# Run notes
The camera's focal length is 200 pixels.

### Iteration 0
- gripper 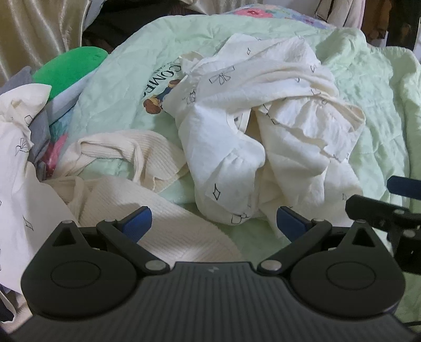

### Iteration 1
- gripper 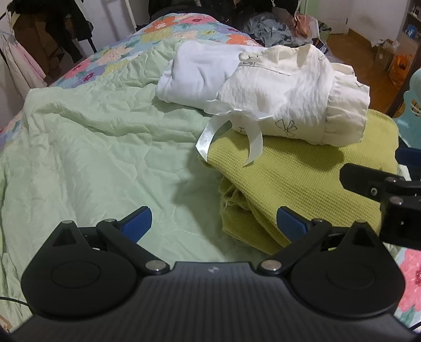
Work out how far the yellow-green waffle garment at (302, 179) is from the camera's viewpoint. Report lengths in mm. About 186 millimeters.
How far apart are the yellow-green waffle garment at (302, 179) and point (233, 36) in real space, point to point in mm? Straight line: 561 millimeters.
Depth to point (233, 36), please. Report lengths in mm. It's about 528 millimeters away.
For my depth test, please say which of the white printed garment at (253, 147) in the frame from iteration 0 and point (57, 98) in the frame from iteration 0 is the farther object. That's point (57, 98) in the frame from iteration 0.
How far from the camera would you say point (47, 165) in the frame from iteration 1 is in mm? 328 millimeters or so.
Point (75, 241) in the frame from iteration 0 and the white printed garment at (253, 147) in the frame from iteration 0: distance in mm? Approximately 144 millimeters.
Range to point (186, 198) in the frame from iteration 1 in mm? Looks like 315 millimeters.
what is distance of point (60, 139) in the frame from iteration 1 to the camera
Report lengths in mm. 346 millimeters.
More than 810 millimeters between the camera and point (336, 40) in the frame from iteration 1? yes
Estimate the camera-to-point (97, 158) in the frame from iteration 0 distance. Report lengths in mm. 207 millimeters or so.
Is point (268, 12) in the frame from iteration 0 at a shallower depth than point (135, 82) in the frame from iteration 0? no
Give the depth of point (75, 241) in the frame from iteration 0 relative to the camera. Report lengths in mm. Looks like 67 millimeters.
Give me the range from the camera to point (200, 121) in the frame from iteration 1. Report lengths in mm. Its depth is about 364 millimeters.
